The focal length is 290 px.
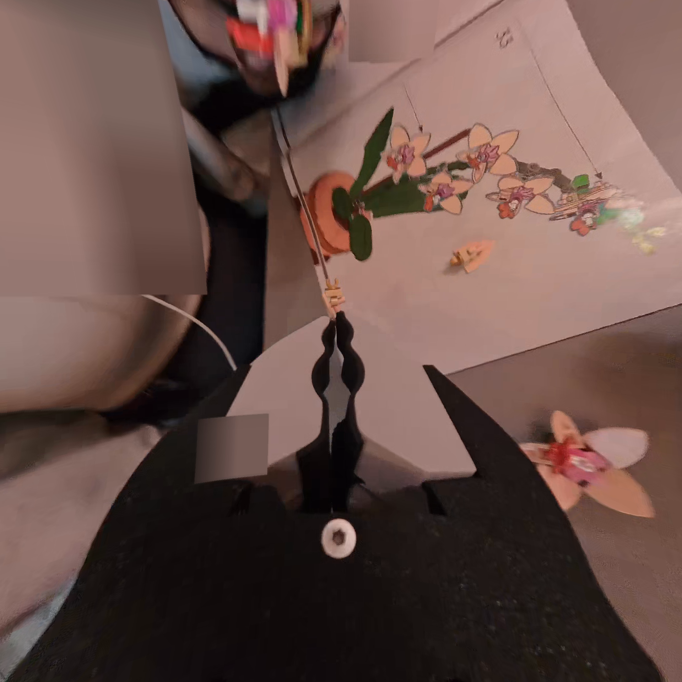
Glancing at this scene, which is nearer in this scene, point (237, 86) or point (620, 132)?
point (620, 132)

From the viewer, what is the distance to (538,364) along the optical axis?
0.459 feet

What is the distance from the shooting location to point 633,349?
12.6 cm

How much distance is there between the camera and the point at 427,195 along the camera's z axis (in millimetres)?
173

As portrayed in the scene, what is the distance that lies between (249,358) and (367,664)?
313 mm

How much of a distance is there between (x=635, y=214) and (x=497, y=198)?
5.9cm

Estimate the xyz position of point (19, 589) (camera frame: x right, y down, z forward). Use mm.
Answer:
(-179, 138, 159)

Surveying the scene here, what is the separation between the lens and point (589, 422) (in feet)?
0.423

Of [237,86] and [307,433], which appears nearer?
[307,433]

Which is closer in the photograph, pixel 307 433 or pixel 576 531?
pixel 307 433

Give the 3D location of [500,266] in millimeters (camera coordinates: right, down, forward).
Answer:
(85, -40, 152)

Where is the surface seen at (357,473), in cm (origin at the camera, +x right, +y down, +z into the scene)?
(0.4, 3.5, 7.6)

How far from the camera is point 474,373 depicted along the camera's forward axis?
15.1 cm

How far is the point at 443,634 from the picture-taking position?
4.0cm

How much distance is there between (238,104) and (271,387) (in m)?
0.295

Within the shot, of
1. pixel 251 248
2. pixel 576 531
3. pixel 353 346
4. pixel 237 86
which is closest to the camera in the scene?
pixel 353 346

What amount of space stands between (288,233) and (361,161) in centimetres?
7.1

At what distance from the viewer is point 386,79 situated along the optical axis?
7.60 inches

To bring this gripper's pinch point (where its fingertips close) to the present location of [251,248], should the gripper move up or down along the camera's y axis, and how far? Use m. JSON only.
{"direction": "up", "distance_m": 0.093}

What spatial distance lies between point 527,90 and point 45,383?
34.6 cm

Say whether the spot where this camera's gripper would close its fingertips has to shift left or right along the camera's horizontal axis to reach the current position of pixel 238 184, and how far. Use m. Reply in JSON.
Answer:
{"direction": "left", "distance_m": 0.101}

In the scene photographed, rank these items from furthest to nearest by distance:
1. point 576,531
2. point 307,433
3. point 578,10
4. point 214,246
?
point 214,246 → point 578,10 → point 576,531 → point 307,433

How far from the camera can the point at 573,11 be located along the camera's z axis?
0.152 m

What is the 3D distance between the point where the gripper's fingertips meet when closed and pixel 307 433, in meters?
0.080

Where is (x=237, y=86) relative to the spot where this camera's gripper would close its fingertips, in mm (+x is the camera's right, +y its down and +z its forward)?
(-85, -202, 97)

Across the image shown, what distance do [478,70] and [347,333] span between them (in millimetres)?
183

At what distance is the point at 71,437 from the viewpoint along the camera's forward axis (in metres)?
0.222
